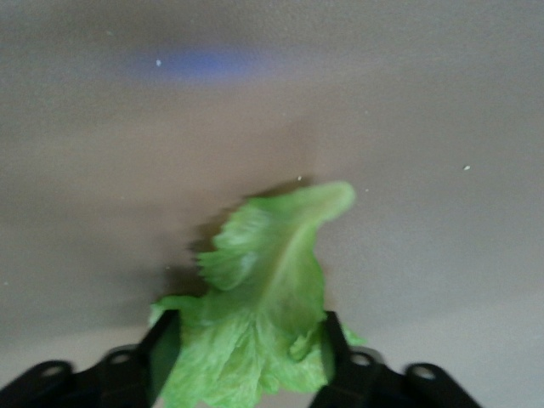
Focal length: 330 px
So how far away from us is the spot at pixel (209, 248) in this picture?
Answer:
About 14.2 cm.
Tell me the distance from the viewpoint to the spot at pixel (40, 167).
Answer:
About 10.7 cm.
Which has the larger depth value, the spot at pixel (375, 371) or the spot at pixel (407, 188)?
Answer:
The spot at pixel (407, 188).
